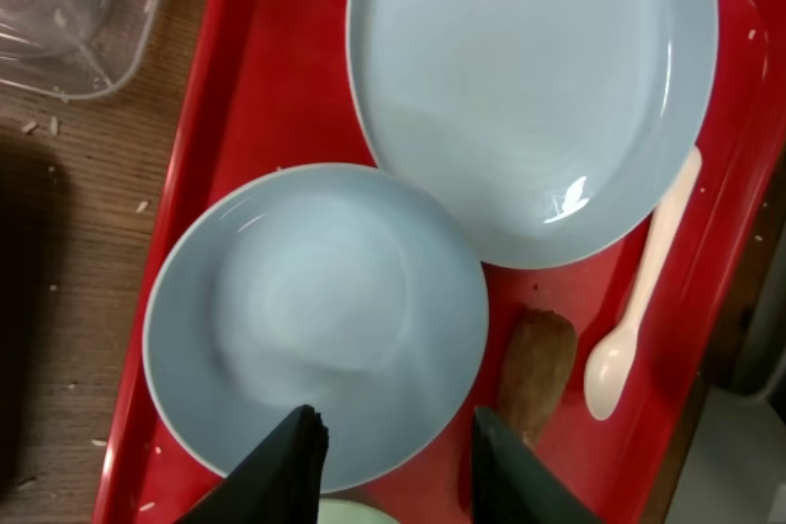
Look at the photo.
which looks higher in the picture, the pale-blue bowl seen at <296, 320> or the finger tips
The pale-blue bowl seen at <296, 320>.
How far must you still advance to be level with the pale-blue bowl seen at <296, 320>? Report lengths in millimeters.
Roughly 101 mm.
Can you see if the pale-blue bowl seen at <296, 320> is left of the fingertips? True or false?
true
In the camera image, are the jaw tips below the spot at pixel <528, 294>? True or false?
True.
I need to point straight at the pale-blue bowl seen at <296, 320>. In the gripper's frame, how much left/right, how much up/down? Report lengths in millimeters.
43 mm to the left; 39 mm down.
